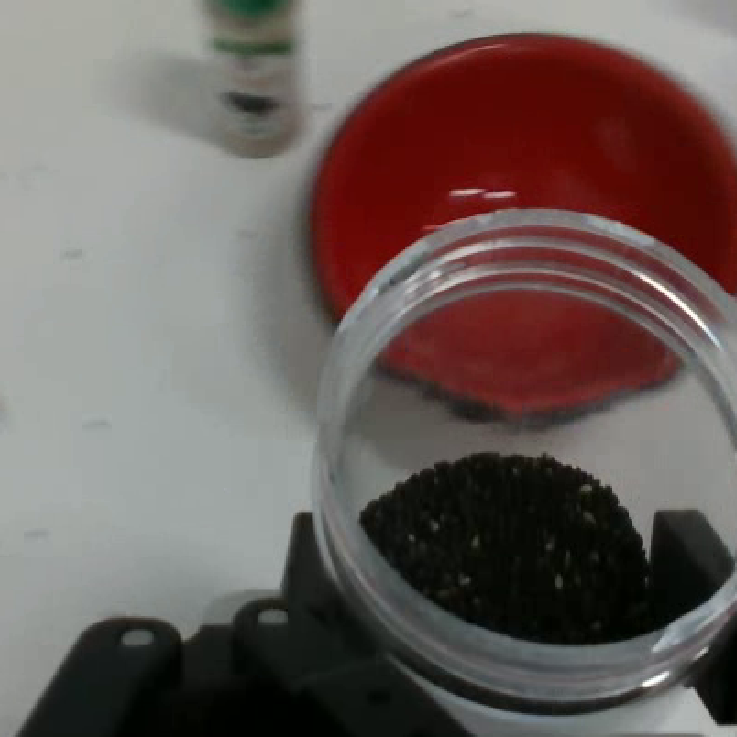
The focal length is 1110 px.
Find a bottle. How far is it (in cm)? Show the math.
Location: (253, 32)
Opposite edges: (214, 79), (297, 77)
Apparent span = sqrt((297 - 214)**2 + (79 - 77)**2) = 83 px
Physical span ~ 3.2 cm
Distance from the camera = focal length * physical span / apparent span = 1110 * 3.2 / 83 = 42.8 cm
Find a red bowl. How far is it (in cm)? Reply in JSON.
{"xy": [519, 120], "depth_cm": 42.4}
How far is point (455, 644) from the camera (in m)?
0.147
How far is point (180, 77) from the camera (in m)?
0.486
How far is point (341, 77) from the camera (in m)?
0.482
